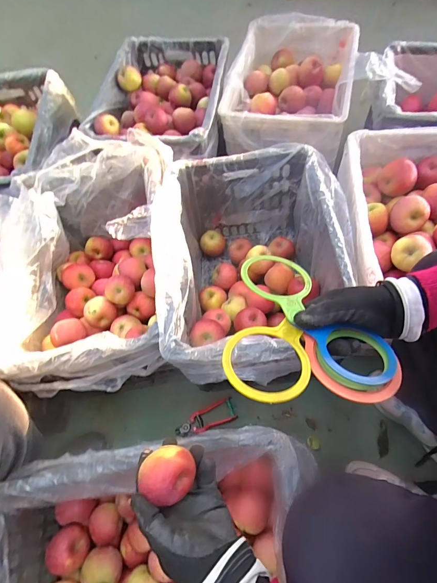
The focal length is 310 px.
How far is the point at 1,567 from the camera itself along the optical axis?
0.472 metres

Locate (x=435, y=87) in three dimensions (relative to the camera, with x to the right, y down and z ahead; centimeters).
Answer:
(63.0, -58.7, 87.3)

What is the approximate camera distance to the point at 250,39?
954mm

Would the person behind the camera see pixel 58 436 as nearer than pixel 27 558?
No

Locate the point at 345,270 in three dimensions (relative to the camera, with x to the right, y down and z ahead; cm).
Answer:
(24.0, -3.8, 56.1)

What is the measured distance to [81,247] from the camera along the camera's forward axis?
3.121 feet

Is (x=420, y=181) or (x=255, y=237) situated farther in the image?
(x=255, y=237)

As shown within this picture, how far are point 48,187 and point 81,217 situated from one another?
111mm

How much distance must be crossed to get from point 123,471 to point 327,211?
1.950 feet

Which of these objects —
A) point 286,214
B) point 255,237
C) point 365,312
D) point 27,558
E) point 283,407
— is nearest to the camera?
point 365,312

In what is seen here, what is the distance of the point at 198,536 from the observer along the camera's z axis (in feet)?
1.006

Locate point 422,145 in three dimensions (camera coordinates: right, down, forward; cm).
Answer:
(49.7, -35.2, 72.6)

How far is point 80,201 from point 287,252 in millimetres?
539

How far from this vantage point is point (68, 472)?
46.5cm

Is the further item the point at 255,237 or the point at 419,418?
the point at 255,237

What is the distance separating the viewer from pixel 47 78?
0.989 m

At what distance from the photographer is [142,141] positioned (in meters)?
0.758

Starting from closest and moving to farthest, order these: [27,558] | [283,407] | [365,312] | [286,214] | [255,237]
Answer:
[365,312] < [27,558] < [283,407] < [286,214] < [255,237]

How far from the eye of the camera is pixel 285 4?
1633 millimetres

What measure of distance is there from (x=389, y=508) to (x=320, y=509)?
0.076 meters

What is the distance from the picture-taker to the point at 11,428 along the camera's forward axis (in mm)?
466

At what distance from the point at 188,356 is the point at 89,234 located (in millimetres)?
559

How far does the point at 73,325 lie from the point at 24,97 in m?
0.831
